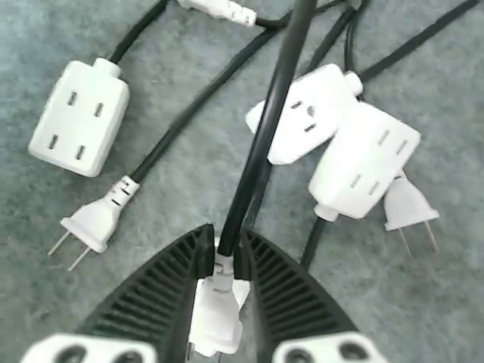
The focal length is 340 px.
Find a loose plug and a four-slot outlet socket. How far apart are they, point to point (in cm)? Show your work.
Loose plug: pixel (94, 222), depth: about 16.8 cm
Four-slot outlet socket: pixel (78, 116), depth: about 16.0 cm
Offset across the image: about 5.1 cm
Depth offset = 16.8 - 16.0 = 0.8 cm
Distance = sqrt(offset across the image^2 + depth offset^2) = sqrt(5.1^2 + 0.8^2) = 5.2 cm
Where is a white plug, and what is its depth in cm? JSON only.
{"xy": [215, 318], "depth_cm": 13.0}
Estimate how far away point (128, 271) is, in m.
0.18
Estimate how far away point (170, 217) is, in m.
0.18
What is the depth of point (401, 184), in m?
0.17
